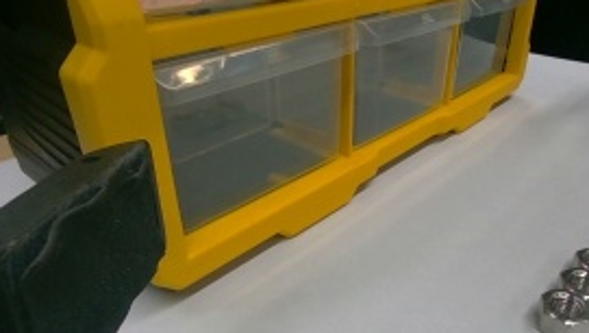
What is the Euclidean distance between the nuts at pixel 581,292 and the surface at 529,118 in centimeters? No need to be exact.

They're about 24 cm apart.

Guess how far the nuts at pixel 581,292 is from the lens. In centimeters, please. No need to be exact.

Around 20 cm.

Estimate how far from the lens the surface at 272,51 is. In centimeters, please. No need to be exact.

Maybe 21 cm.

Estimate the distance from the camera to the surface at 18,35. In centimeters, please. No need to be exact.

Somewhere near 22 cm.

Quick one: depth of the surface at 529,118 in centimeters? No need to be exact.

40 cm, roughly.

